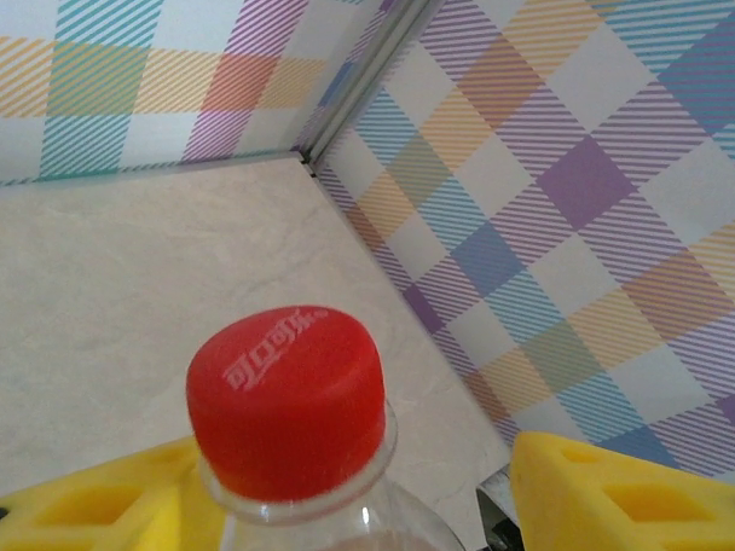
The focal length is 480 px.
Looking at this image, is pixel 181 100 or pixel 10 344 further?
pixel 181 100

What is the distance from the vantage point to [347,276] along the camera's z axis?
27.58 inches

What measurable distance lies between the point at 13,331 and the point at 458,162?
57.0 cm

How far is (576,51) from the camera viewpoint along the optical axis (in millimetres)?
563

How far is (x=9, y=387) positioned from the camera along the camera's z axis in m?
0.397

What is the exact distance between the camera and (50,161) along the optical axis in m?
0.515

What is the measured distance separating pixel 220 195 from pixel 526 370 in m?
0.515

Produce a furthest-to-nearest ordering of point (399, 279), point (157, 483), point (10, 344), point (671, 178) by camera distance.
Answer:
point (399, 279) → point (671, 178) → point (10, 344) → point (157, 483)

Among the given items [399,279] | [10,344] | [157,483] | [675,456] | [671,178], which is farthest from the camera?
[399,279]

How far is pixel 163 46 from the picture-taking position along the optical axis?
48.3cm

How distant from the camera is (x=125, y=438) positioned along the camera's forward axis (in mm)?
425

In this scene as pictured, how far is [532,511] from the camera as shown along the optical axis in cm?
8.3

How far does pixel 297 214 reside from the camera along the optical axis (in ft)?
2.339

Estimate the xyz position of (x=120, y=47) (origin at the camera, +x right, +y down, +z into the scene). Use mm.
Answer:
(-238, -220, 454)

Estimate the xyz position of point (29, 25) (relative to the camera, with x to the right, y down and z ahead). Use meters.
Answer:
(-0.279, -0.206, 0.389)

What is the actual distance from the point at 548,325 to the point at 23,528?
27.23 inches

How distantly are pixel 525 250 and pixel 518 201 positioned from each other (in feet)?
0.232

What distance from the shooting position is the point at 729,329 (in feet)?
1.786

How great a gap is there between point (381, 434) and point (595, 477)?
0.032m

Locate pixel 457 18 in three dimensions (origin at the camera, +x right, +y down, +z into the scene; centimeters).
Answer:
(12.2, -34.7, 63.7)

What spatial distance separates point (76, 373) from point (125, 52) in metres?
0.313

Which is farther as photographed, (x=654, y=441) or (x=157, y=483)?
(x=654, y=441)

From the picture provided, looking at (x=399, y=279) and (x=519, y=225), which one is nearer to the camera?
(x=519, y=225)
